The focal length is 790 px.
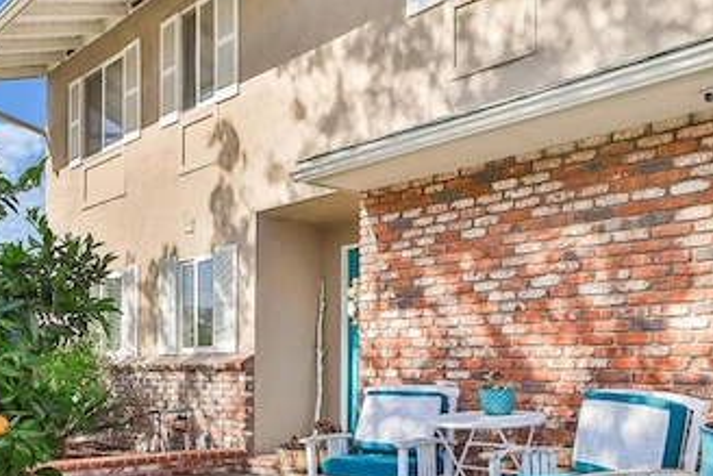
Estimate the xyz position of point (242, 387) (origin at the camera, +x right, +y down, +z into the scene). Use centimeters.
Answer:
(-126, 165, 853)

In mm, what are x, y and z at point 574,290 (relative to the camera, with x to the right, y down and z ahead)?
(1575, 390, 5814)

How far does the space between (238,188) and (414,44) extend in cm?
288

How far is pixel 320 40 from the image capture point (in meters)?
8.13

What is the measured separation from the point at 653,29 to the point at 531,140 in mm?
1036

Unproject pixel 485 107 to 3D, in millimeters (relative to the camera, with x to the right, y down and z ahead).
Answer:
(875, -877, 5600)

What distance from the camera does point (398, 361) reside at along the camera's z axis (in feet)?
23.2

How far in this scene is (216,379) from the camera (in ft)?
29.2

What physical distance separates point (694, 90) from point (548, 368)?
215cm

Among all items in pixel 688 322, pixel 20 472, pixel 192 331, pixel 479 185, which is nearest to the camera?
pixel 20 472

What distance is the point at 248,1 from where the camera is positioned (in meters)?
9.15

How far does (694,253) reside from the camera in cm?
522

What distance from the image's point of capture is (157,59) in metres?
10.8

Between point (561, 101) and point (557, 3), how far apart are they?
4.19 feet

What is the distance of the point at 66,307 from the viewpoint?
103 inches

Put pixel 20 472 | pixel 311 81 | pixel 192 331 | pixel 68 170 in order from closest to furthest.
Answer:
pixel 20 472 → pixel 311 81 → pixel 192 331 → pixel 68 170

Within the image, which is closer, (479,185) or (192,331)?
(479,185)

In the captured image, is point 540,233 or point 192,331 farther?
point 192,331

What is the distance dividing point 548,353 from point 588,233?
3.01ft

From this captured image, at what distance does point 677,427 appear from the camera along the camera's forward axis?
182 inches

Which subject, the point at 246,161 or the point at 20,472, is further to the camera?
the point at 246,161

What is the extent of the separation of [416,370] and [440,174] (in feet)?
5.58

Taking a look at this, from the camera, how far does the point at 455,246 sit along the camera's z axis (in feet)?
21.9
